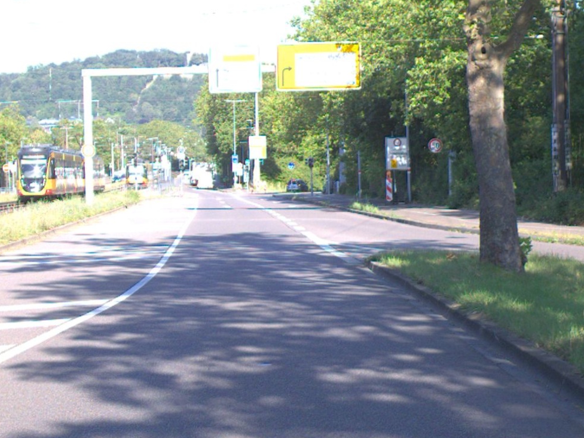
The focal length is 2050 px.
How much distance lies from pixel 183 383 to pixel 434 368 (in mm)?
2363

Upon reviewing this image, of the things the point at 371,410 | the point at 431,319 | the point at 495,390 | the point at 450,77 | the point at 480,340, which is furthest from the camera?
the point at 450,77

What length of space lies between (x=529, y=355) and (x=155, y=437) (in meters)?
5.65

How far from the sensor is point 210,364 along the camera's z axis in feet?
55.8

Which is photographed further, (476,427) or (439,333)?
(439,333)

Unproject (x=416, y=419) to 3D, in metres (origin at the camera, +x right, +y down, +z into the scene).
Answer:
(0.80, 1.27, 13.14)

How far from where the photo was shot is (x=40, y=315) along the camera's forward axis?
2267 centimetres

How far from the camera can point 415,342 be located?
19.3 meters

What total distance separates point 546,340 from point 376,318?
17.1 feet

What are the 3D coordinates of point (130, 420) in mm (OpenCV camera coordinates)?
(-1027, 1269, 12986)

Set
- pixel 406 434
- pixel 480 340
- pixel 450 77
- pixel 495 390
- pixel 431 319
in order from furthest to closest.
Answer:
1. pixel 450 77
2. pixel 431 319
3. pixel 480 340
4. pixel 495 390
5. pixel 406 434

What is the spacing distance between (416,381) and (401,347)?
3.00m

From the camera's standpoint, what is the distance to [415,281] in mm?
29003

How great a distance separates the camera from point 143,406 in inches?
545

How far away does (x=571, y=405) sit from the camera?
1404 cm

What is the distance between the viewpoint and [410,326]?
2107 centimetres

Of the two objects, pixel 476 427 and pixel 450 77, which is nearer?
pixel 476 427

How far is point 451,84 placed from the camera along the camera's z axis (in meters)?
76.1

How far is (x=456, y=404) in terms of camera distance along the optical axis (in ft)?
46.0

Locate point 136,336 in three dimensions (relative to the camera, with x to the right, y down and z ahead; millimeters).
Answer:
(-1506, 1137, 19858)

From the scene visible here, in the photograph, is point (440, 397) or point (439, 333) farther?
point (439, 333)

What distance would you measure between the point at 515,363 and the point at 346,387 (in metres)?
2.59

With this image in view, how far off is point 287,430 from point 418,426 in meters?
0.86
